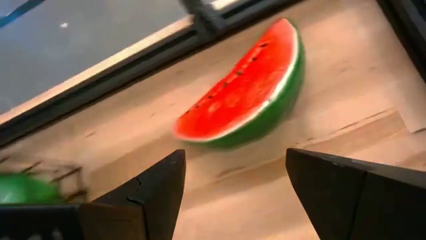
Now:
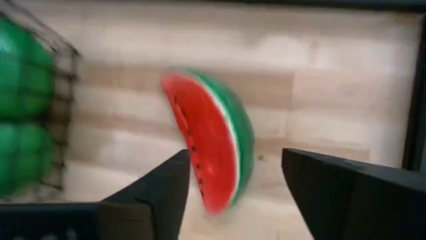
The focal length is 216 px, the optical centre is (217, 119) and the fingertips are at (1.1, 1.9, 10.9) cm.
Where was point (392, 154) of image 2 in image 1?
[421, 103]
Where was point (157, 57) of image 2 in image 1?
[153, 130]
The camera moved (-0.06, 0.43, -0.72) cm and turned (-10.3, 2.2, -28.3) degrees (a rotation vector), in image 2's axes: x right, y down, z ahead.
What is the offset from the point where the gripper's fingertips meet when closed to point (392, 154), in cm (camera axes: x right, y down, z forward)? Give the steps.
Same point in image 1: (421, 103)
Lens distortion: small
Corrected for the turn = (421, 103) rotated by (10.3, -2.2, 28.3) degrees = (397, 160)
Parallax in y = 160 - 154 = 6 px, too small to triangulate
Depth ≈ 19.0 cm
Right of the camera ≈ 15.6 cm
Down from the camera ≈ 3.1 cm
Offset = (right, down, depth) - fingertips = (15.6, 3.1, 19.0) - (1.1, 1.9, 10.9) = (14.5, 1.2, 8.1) cm
Between the fingers? no
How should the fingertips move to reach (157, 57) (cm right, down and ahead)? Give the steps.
Same point in image 1: (153, 130)
Lens distortion: small
Corrected for the turn = (153, 130) rotated by (10.3, -2.2, 28.3) degrees = (155, 58)
Parallax in x = 155 - 157 = -2 px, too small to triangulate
Depth ≈ 22.8 cm
Right of the camera = (x - centre x) × depth / focal length = (157 - 217) × 22.8 / 216 = -6.3 cm
Down from the camera = (y - centre y) × depth / focal length = (57 - 119) × 22.8 / 216 = -6.5 cm
Offset = (right, down, depth) - fingertips = (-6.3, -6.5, 22.8) - (1.1, 1.9, 10.9) = (-7.4, -8.4, 11.9) cm
Between the fingers? no
